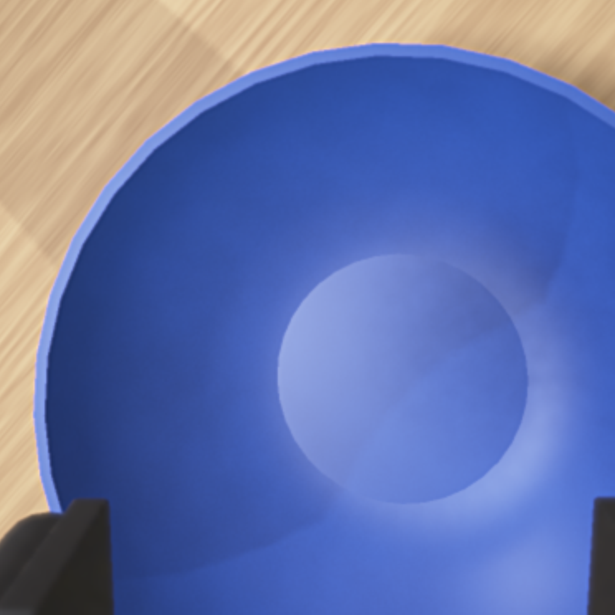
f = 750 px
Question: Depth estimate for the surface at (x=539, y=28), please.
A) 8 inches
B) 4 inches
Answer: A) 8 inches

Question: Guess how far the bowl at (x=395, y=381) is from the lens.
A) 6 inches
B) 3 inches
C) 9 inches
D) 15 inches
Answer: C) 9 inches

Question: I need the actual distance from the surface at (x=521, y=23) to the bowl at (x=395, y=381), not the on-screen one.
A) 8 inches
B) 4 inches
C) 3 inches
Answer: B) 4 inches

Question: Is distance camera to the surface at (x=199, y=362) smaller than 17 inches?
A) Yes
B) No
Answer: A) Yes

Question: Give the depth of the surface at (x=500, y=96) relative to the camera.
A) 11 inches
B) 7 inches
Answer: B) 7 inches

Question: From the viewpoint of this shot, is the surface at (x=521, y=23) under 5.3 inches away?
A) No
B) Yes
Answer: A) No

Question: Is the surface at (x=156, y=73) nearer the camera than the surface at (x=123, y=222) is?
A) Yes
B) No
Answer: B) No

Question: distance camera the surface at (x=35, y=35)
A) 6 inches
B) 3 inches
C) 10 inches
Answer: C) 10 inches

